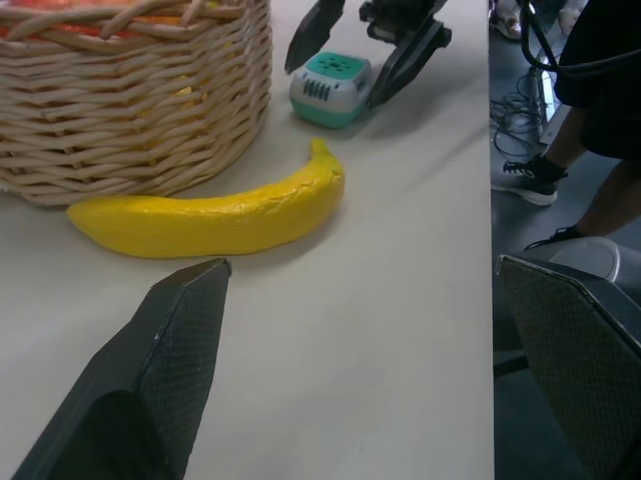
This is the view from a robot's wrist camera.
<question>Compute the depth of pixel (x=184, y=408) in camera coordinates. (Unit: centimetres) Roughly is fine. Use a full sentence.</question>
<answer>Pixel (x=184, y=408) appears at a camera distance of 7 cm.</answer>
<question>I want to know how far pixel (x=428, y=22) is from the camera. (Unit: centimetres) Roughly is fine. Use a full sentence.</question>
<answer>In this image, the depth of pixel (x=428, y=22) is roughly 28 cm.</answer>
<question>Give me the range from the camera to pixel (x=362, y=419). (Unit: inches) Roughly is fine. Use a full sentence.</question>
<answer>The depth of pixel (x=362, y=419) is 6 in.</answer>
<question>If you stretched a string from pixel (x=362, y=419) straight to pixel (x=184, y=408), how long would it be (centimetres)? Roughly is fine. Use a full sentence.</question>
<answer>Pixel (x=184, y=408) lies at a distance from pixel (x=362, y=419) of about 10 cm.</answer>
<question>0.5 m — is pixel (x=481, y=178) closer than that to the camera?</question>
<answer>Yes</answer>
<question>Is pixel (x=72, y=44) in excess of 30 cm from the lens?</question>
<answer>No</answer>
